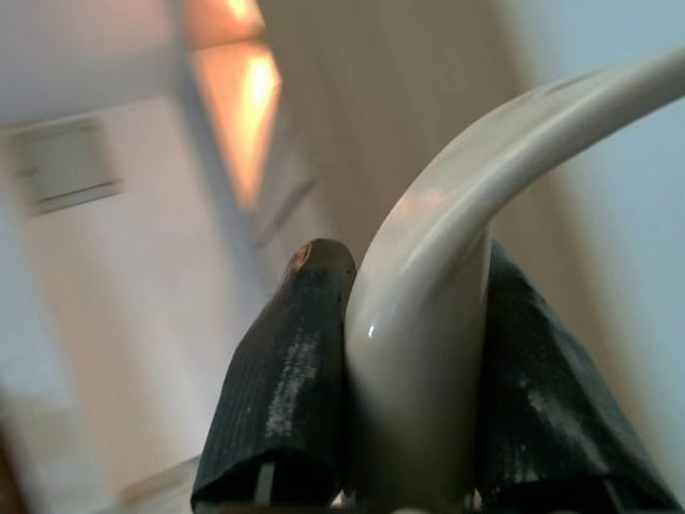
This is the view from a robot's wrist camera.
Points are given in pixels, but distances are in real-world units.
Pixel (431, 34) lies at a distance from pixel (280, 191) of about sixteen inches.
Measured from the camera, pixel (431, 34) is thirty-two inches away.
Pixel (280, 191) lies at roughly thirty-four inches from the camera.
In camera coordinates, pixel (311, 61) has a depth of thirty inches.
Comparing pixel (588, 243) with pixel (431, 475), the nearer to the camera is pixel (431, 475).
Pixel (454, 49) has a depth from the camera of thirty-two inches.
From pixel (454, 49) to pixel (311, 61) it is eleven inches.
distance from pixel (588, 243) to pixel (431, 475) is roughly thirty-four inches
